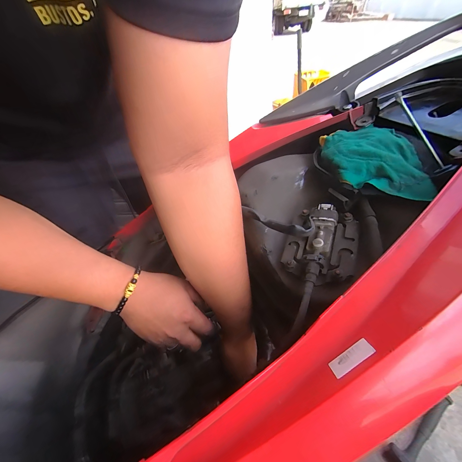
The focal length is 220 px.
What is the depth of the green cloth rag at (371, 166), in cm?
28.3
